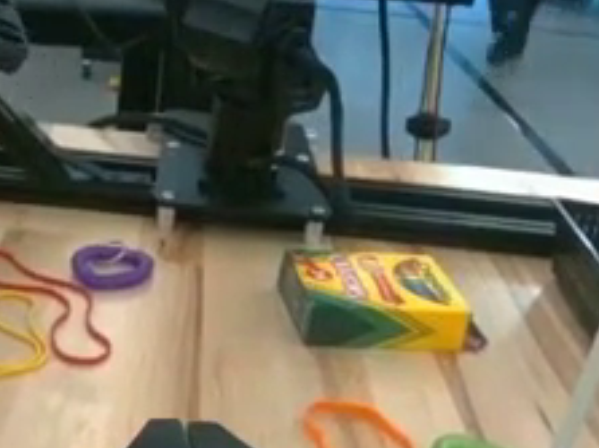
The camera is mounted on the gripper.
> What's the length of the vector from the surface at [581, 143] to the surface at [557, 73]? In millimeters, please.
About 1103 mm.
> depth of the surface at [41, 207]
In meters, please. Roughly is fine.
It's about 0.63 m away.
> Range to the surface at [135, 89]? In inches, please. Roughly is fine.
It's 44 in away.
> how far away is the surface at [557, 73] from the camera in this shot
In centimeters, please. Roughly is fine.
Roughly 471 cm.
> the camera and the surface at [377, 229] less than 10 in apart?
no
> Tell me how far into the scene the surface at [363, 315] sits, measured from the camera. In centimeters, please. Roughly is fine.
About 52 cm.
